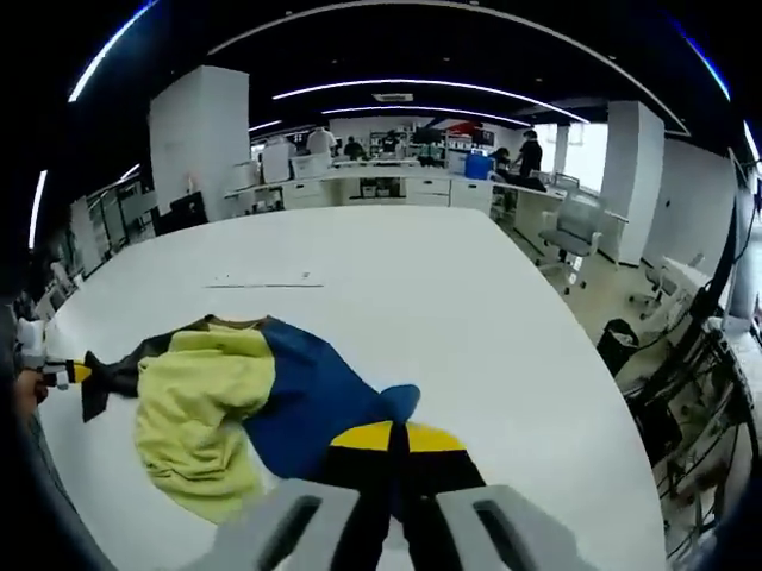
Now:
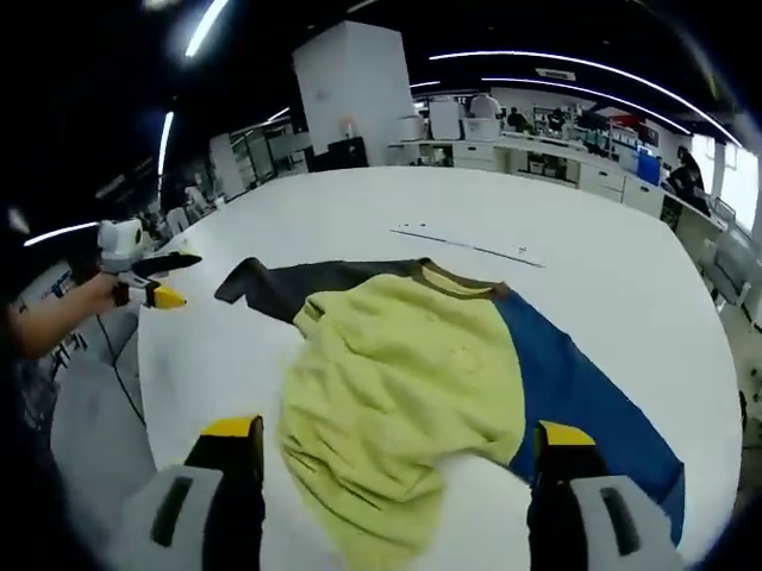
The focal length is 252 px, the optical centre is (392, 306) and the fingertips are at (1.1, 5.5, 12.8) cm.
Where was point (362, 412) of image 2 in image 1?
[176, 427]
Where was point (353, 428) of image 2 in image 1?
[177, 440]
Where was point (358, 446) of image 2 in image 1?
[183, 450]
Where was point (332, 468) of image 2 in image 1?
[178, 470]
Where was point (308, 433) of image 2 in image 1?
[158, 453]
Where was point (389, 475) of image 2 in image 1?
[205, 458]
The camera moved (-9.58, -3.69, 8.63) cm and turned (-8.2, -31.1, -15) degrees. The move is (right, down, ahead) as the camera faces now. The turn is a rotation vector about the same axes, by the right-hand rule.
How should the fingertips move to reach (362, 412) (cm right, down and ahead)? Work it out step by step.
Match in image 1: (176, 427)
Lens distortion: too large to triangulate
Estimated depth ≈ 19.3 cm
Right of the camera ≈ -2.5 cm
Down from the camera ≈ 8.7 cm
From the fingertips = (right, down, depth) - fingertips = (-2.5, 8.7, 19.3) - (1.1, 5.5, 12.8) = (-3.6, 3.2, 6.5) cm
Between the fingers? no
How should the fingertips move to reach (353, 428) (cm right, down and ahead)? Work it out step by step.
Match in image 1: (177, 440)
Lens distortion: too large to triangulate
Estimated depth ≈ 18.6 cm
Right of the camera ≈ -3.2 cm
Down from the camera ≈ 10.0 cm
From the fingertips = (right, down, depth) - fingertips = (-3.2, 10.0, 18.6) - (1.1, 5.5, 12.8) = (-4.3, 4.5, 5.8) cm
Between the fingers? no
